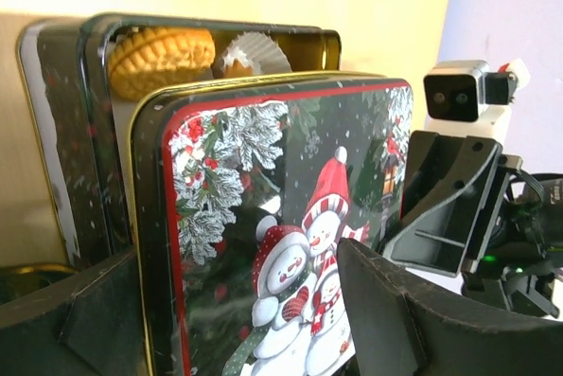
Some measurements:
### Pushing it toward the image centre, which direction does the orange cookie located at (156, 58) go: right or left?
right

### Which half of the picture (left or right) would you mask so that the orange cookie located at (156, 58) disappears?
left

